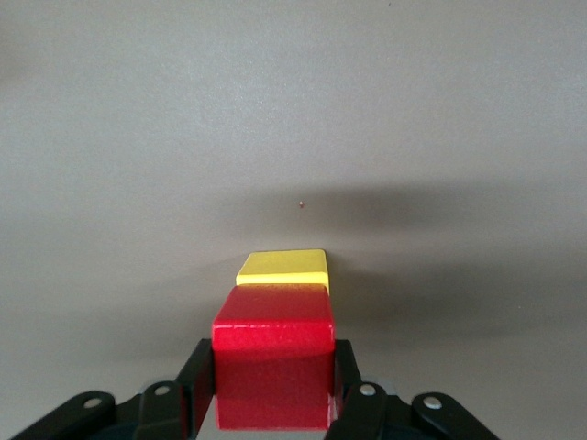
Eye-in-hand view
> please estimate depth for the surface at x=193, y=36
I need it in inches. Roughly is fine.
8 inches
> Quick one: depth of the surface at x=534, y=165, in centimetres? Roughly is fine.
22 centimetres
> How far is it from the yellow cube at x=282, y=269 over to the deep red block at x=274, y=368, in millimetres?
64 millimetres
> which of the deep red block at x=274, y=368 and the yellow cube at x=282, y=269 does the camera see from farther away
The yellow cube
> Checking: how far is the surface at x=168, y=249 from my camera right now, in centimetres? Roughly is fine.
24 centimetres
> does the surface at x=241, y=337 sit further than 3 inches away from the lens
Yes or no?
Yes
